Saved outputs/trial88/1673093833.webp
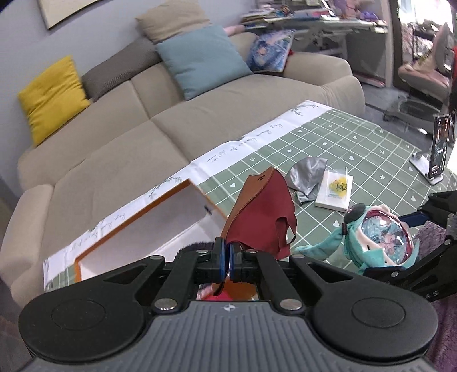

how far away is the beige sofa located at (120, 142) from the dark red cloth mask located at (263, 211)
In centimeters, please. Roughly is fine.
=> about 97 centimetres
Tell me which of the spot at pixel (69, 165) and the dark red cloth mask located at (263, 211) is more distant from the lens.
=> the spot at pixel (69, 165)
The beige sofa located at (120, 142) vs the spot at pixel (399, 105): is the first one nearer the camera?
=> yep
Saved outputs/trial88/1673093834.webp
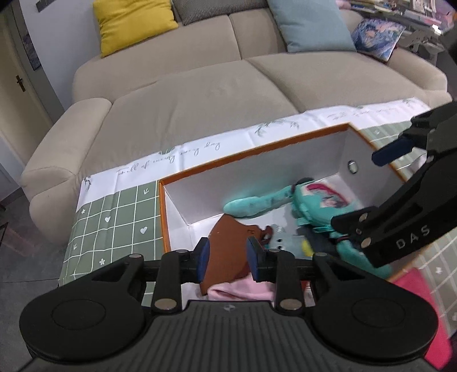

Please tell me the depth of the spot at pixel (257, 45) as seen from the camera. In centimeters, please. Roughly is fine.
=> about 90 centimetres
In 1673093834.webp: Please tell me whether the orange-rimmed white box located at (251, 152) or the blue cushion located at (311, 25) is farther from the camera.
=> the blue cushion
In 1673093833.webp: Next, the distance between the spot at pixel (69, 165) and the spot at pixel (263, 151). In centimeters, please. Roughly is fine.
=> about 106 centimetres
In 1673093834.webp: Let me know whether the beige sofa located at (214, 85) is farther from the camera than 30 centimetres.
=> yep
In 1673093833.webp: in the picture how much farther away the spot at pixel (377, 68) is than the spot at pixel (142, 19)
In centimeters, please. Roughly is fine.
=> about 58 centimetres
